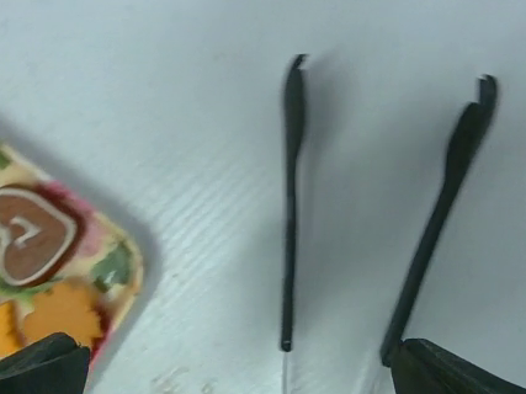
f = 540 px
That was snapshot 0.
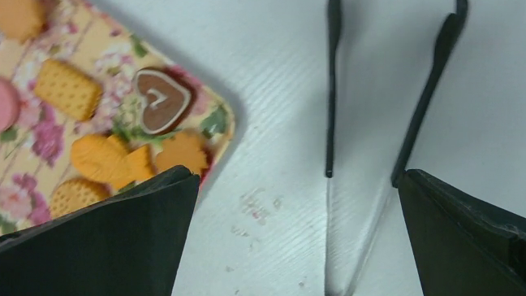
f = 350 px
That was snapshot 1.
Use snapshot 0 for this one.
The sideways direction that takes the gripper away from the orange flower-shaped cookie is right.
